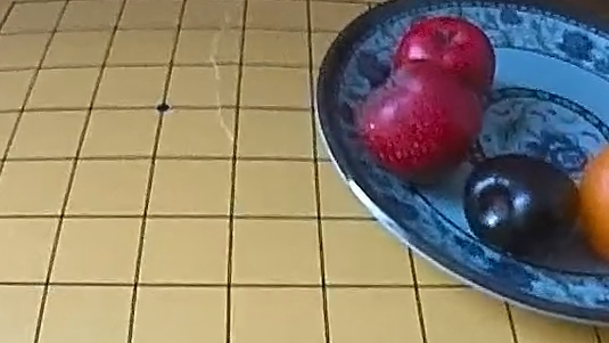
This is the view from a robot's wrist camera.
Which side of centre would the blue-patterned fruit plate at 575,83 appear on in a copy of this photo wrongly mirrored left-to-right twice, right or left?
Right.
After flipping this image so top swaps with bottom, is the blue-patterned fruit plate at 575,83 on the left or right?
Right.
